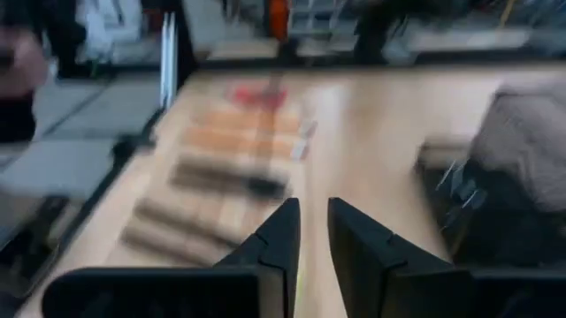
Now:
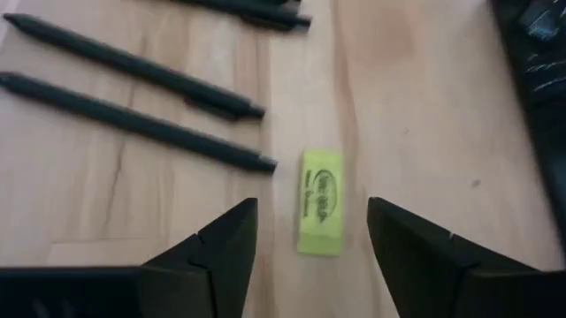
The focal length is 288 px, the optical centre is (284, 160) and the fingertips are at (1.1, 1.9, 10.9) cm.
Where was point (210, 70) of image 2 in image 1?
[230, 225]
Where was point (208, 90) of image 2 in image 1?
[227, 235]
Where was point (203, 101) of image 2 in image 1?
[224, 241]
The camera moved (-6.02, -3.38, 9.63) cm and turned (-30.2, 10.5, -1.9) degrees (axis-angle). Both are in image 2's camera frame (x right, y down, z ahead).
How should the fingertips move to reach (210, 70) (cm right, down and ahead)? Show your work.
Same point in image 1: (230, 225)
Lens distortion: small
Corrected for the turn = (230, 225) rotated by (30.2, -10.5, 1.9) degrees = (170, 65)
Disparity in x = 170 − 210 = -40 px
Pixels from centre = 170 − 284 = -114 px
Depth = (focal length × move right − pixels from centre × move ahead) / disparity = (288 × (-6.02) − (-114) × 9.63) / (-40) = (-1733.76 − (-1097.82)) / (-40) = -635.94 / (-40) = 15.9 cm
Right of the camera = (x − centre x) × depth / focal length = (210 − 284) × 15.9 / 288 = -4.1 cm
Down from the camera = (y − centre y) × depth / focal length = (70 − 160) × 15.9 / 288 = -5.0 cm
From the fingertips = (right, down, depth) − fingertips = (-4.1, -5.0, 15.9) − (1.1, 1.9, 10.9) = (-5.2, -6.9, 5.0) cm
Is that point where the fingertips would close? no
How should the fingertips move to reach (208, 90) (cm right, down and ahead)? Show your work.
Same point in image 1: (227, 235)
Lens distortion: small
Corrected for the turn = (227, 235) rotated by (30.2, -10.5, 1.9) degrees = (168, 76)
Disparity in x = 168 − 208 = -40 px
Pixels from centre = 168 − 284 = -116 px
Depth = (focal length × move right − pixels from centre × move ahead) / disparity = (288 × (-6.02) − (-116) × 9.63) / (-40) = (-1733.76 − (-1117.08)) / (-40) = -616.68 / (-40) = 15.4 cm
Right of the camera = (x − centre x) × depth / focal length = (208 − 284) × 15.4 / 288 = -4.1 cm
Down from the camera = (y − centre y) × depth / focal length = (90 − 160) × 15.4 / 288 = -3.7 cm
From the fingertips = (right, down, depth) − fingertips = (-4.1, -3.7, 15.4) − (1.1, 1.9, 10.9) = (-5.2, -5.6, 4.5) cm
Is that point where the fingertips would close? no
